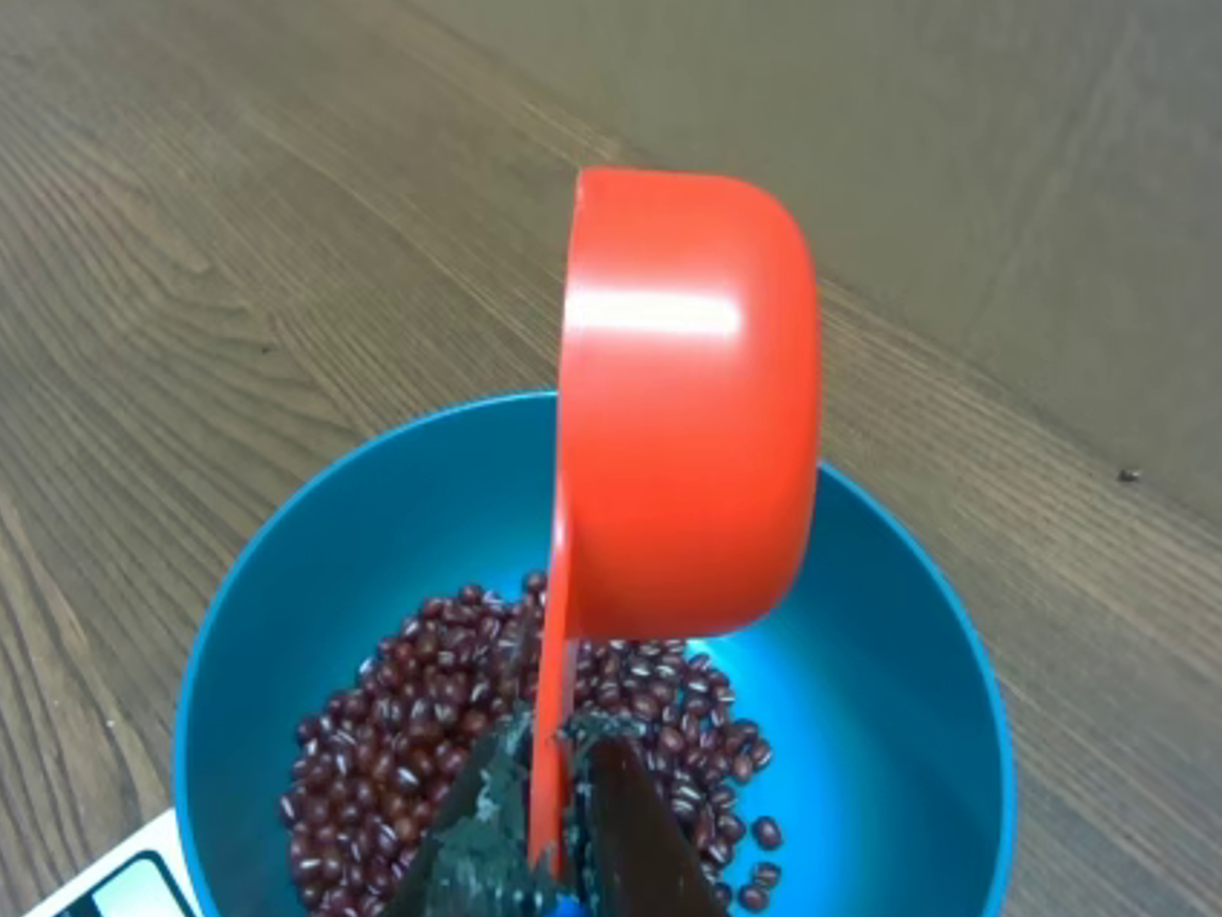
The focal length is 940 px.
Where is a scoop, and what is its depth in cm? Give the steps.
Pixel: (690, 333)
Edges: (554, 518), (804, 535)
Apparent size = sqrt((804 - 554)^2 + (535 - 518)^2) = 251 px
Physical size: about 2.8 cm
Distance from the camera = focal length * physical size / apparent size = 940 * 2.8 / 251 = 10.5 cm
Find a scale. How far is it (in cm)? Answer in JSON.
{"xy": [119, 898], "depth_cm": 23.3}
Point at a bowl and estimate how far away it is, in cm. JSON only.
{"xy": [863, 681], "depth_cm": 23.6}
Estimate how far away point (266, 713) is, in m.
0.214
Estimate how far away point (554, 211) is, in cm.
50.7
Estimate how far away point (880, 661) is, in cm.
23.1
